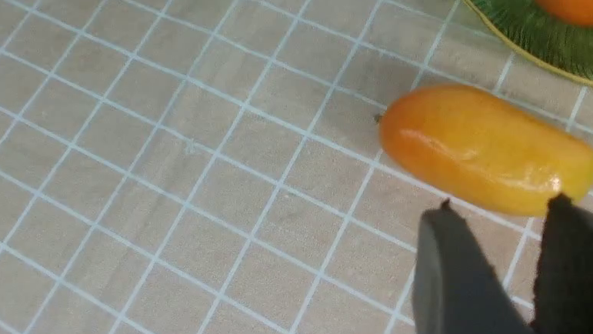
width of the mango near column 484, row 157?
Approx. 62 millimetres

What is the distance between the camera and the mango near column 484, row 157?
Approx. 394 millimetres

